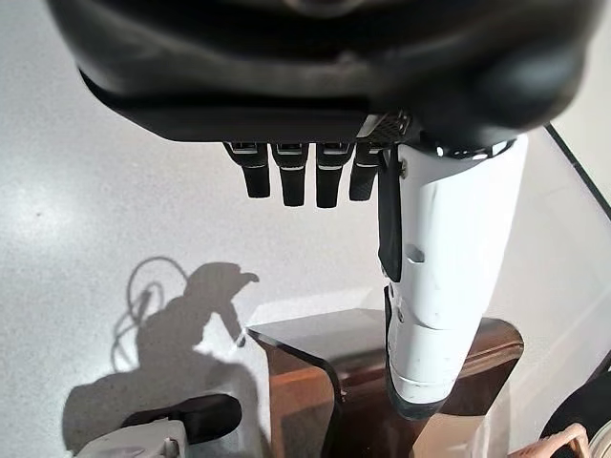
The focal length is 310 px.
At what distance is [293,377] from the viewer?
1.954 feet

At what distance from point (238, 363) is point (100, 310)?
250 millimetres

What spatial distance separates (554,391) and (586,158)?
3.621 feet

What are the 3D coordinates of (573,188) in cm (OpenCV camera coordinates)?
(115.6, -16.5, 136.5)

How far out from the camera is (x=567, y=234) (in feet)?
3.947

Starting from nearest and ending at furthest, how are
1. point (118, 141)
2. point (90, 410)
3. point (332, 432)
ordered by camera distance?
point (332, 432) < point (90, 410) < point (118, 141)

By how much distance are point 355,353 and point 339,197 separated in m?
0.562

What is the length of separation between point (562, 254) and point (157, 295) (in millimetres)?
1337

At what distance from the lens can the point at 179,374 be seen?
0.525 metres

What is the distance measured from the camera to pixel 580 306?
105.7 cm

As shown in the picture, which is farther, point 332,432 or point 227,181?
point 227,181

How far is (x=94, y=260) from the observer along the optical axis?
0.543 m

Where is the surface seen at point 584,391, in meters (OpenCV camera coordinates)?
(0.445, 0.273, 0.500)

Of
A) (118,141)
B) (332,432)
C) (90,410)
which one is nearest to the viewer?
(332,432)

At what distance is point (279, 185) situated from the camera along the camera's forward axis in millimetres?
759

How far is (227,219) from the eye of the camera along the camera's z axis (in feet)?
2.208

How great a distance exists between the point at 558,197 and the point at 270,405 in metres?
1.396

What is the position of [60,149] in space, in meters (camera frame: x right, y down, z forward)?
(-0.486, -0.147, 0.591)

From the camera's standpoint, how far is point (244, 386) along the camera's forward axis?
0.557m

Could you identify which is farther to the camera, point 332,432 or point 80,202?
point 80,202

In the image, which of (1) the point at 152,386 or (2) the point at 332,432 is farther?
(1) the point at 152,386

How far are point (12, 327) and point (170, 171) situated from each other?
0.368 meters

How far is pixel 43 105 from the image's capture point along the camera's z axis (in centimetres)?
60.9
